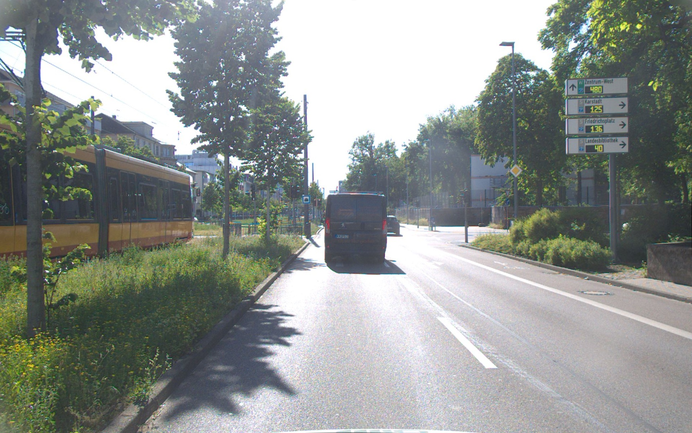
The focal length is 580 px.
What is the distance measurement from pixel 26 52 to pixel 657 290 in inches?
470

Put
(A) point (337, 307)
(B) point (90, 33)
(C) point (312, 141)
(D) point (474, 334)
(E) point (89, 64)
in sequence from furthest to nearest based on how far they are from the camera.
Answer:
(C) point (312, 141) → (A) point (337, 307) → (D) point (474, 334) → (B) point (90, 33) → (E) point (89, 64)

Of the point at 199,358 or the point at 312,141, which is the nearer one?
the point at 199,358

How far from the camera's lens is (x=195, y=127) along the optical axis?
15.3 m

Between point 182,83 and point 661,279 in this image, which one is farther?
point 182,83

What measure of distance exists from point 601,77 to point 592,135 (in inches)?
78.1

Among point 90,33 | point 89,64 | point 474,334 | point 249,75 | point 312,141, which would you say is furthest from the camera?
point 312,141

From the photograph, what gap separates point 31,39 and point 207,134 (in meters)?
10.1

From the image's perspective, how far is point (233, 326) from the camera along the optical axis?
7.83 m

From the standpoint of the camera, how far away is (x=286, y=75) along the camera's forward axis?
15.4 metres

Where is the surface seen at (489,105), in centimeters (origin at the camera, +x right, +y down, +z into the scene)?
(679, -504, 2864)

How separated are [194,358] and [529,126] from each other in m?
25.7

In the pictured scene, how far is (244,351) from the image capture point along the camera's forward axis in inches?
257

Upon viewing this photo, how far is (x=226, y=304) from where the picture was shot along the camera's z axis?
8.76m

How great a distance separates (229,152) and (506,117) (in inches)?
655

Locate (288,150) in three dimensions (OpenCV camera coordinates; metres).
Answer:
(-2.65, -2.51, 24.47)

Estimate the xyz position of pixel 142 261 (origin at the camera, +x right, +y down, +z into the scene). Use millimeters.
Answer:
(-5062, 1119, 14068)

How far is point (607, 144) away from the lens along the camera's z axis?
1754 cm

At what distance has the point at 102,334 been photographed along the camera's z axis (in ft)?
19.0

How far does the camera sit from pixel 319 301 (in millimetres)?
10291

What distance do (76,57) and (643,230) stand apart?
18.4 m

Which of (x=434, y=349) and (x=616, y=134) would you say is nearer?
(x=434, y=349)

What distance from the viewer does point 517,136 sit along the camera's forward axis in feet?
90.8
